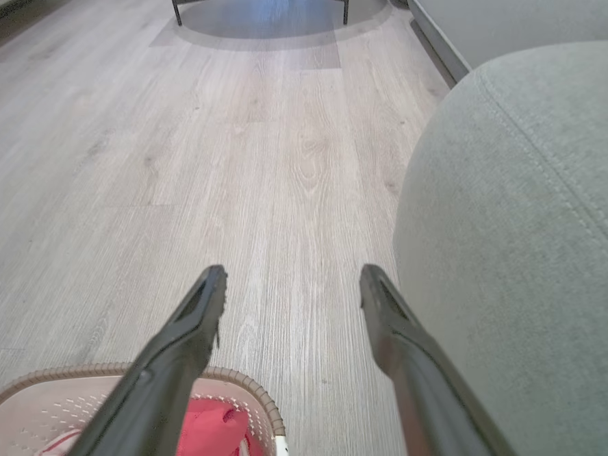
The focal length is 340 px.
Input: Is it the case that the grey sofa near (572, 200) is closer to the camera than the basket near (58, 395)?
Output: yep
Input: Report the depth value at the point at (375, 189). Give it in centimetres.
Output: about 67.6 cm
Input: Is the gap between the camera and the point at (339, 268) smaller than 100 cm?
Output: yep
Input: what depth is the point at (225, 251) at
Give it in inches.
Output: about 23.3 in
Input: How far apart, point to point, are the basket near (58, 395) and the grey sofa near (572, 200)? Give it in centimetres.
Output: about 43.8 cm
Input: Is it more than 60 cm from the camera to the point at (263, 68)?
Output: yep
